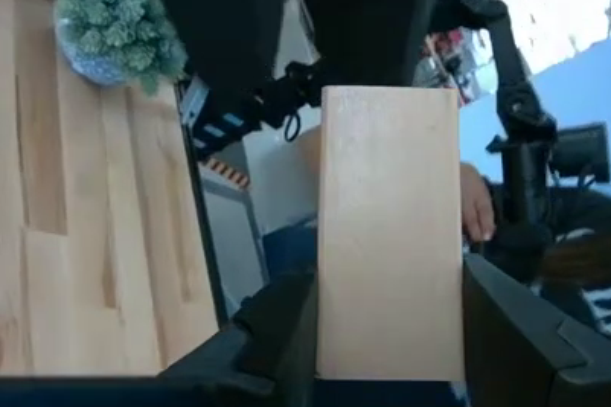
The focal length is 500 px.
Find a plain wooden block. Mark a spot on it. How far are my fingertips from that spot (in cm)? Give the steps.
Where the fingertips would meet: pixel (387, 282), depth ≈ 11.0 cm
Plain wooden block: pixel (390, 320), depth ≈ 10.2 cm
Ahead = object depth - fingertip depth = 10.2 - 11.0 = -0.8 cm
Right of the fingertips ≈ 0.0 cm
Down from the fingertips ≈ 0.7 cm
Straight-line distance = sqrt(ahead^2 + right^2 + down^2) = sqrt((-0.8)^2 + 0.0^2 + 0.7^2) = 1.1 cm
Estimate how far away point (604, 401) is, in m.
0.054
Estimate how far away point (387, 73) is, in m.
0.134
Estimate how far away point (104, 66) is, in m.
0.506
